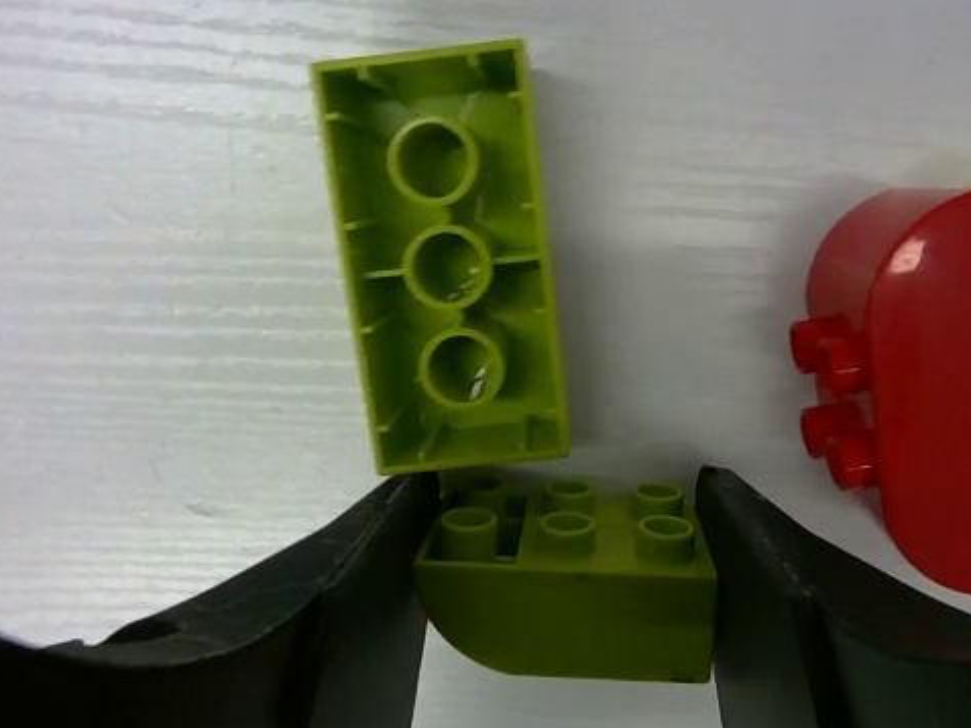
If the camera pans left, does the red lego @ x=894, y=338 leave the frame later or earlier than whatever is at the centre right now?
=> Earlier
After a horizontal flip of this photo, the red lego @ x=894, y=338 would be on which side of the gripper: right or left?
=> Left
